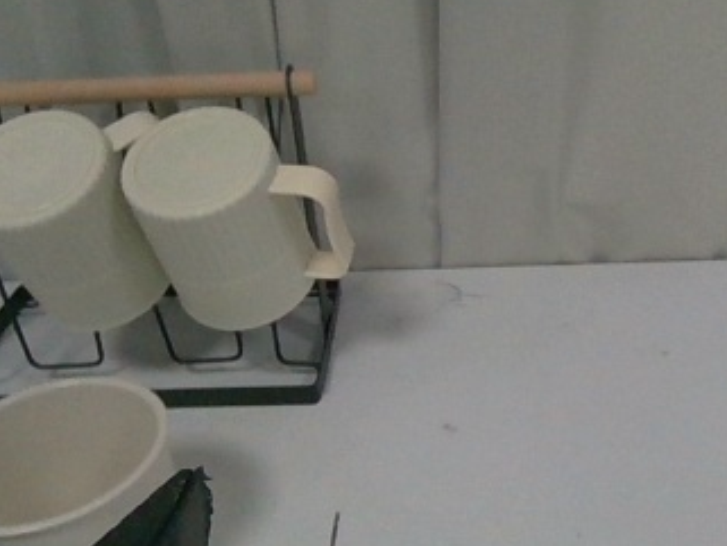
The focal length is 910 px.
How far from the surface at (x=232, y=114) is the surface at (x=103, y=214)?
3.2 inches
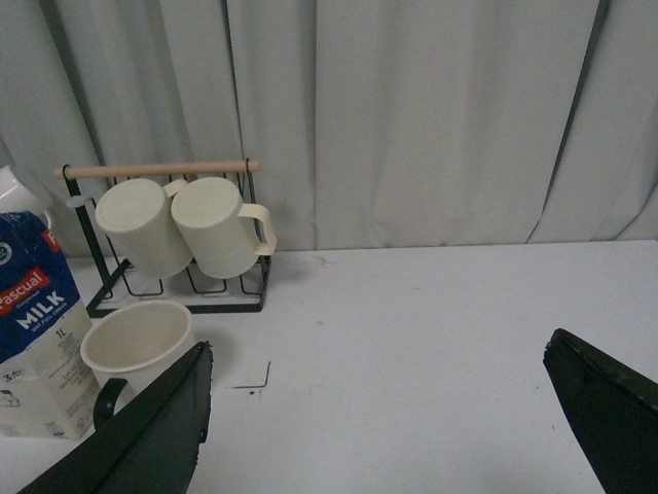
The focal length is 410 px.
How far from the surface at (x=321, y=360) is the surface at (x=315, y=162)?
10.4 inches
